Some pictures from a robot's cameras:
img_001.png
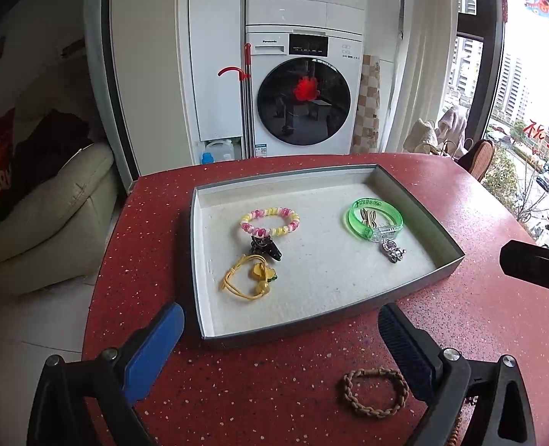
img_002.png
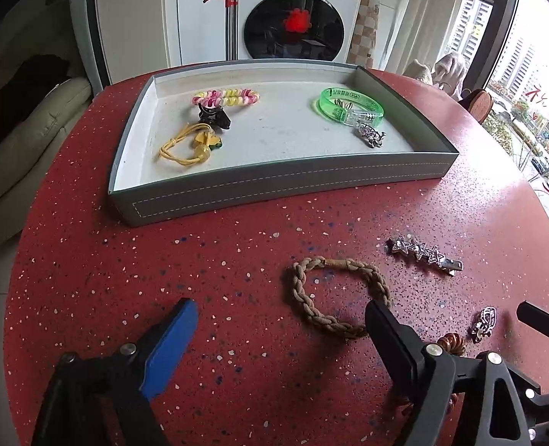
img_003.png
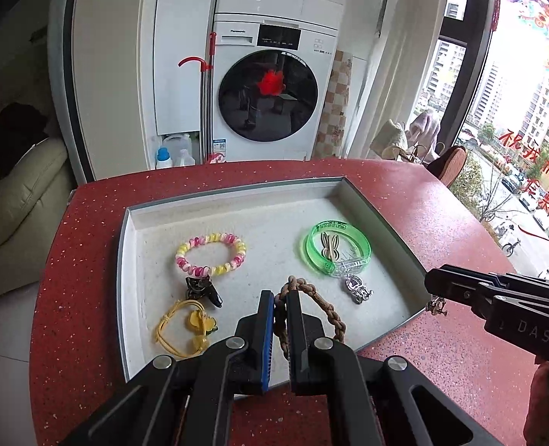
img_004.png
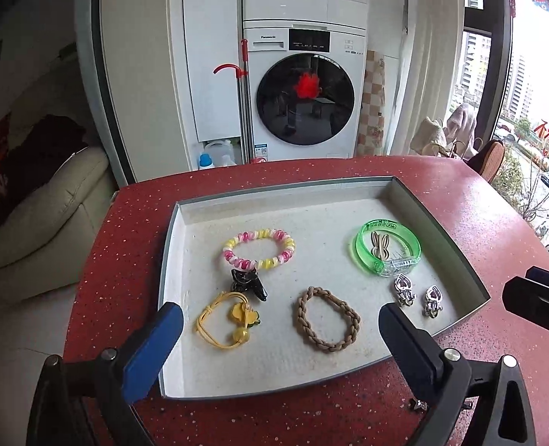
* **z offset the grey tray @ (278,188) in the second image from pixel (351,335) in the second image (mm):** 42
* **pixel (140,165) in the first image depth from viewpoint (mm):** 882
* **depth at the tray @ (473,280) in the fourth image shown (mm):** 170
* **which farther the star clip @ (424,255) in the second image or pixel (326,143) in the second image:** pixel (326,143) in the second image
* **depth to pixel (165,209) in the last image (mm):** 313
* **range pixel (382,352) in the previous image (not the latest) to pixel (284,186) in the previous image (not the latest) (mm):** 222
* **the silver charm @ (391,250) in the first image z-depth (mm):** 250
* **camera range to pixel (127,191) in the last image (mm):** 354
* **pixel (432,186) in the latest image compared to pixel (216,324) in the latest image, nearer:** pixel (216,324) in the latest image
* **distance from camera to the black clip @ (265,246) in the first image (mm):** 247
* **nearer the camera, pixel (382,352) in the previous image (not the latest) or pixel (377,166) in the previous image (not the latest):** pixel (382,352) in the previous image (not the latest)
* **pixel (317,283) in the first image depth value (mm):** 229
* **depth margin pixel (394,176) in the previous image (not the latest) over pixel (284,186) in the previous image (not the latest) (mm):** 135
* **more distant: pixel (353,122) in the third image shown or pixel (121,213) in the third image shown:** pixel (353,122) in the third image shown
